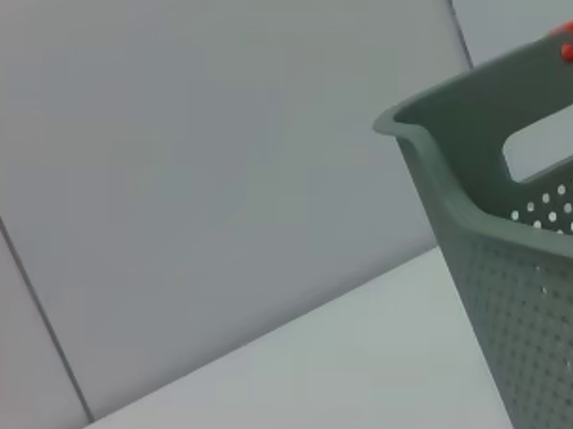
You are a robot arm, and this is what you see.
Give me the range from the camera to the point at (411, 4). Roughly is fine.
Roughly 0.90 m from the viewpoint.
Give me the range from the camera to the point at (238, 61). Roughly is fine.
Roughly 0.88 m from the viewpoint.
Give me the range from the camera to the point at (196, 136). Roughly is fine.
Roughly 0.88 m from the viewpoint.
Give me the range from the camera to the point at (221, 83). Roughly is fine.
Roughly 0.88 m from the viewpoint.
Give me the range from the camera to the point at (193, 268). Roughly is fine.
Roughly 0.89 m from the viewpoint.
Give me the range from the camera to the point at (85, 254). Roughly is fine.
Roughly 0.87 m from the viewpoint.
